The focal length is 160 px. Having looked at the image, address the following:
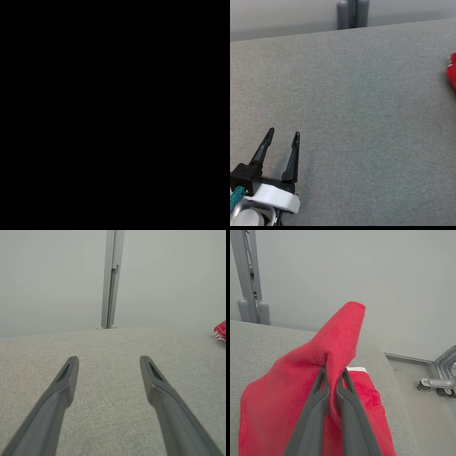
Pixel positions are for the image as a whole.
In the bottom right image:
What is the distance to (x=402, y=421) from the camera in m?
0.32

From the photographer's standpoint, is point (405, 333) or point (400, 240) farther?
point (405, 333)

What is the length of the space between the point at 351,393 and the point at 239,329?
1.188 feet

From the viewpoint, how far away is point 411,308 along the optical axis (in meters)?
0.67

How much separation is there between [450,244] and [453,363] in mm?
666

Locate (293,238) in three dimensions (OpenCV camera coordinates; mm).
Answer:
(-149, -309, 464)

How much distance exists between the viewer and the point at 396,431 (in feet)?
0.97

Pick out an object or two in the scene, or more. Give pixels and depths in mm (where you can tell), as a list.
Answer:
- floor (431, 412): 793 mm
- garment (321, 355)

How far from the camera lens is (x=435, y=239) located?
0.49 metres

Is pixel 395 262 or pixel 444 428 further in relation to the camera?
pixel 444 428

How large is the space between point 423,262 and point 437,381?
628 mm

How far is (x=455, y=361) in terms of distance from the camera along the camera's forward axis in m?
0.93

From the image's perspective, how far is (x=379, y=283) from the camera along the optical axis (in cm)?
58.3

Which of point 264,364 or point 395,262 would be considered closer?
point 264,364

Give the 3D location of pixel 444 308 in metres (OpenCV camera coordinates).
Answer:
(0.417, -0.139, 0.675)

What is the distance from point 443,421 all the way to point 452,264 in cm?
70.7

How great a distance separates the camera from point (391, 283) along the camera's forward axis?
584 mm

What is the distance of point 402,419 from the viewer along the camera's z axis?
1.068ft
